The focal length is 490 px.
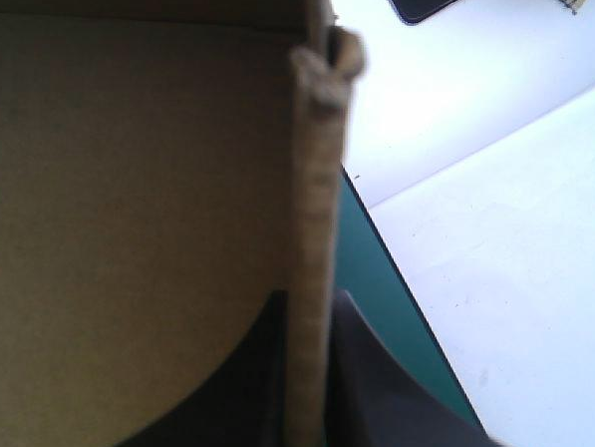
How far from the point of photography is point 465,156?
340 mm

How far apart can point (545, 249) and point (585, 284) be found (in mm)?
36

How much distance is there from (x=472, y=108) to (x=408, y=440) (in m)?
0.314

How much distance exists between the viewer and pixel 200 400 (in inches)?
2.96

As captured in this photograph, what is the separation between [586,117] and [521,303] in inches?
5.36

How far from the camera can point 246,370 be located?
0.277 feet

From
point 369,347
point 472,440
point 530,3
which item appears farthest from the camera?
point 530,3

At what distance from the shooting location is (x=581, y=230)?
1.113 feet

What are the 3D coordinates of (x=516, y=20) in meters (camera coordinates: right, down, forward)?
(0.152, -0.140, 0.334)

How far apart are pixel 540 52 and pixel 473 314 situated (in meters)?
0.187

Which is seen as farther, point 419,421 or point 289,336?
point 289,336

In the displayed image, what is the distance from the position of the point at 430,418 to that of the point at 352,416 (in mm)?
11

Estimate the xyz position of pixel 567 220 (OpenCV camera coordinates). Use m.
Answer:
(0.186, -0.003, 0.339)

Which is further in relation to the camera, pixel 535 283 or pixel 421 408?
pixel 535 283

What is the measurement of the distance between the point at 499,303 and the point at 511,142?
0.111 m

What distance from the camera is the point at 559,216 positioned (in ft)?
1.114

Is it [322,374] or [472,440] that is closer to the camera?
[472,440]

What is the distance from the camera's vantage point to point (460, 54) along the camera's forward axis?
1.106ft

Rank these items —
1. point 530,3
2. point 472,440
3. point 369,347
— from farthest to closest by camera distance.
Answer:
point 530,3
point 369,347
point 472,440

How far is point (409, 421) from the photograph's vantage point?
2.76 inches

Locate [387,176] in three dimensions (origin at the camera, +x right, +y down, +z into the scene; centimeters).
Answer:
(6.2, -3.3, 34.0)

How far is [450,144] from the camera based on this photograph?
1.115ft

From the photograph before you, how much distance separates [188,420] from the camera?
2.74 inches
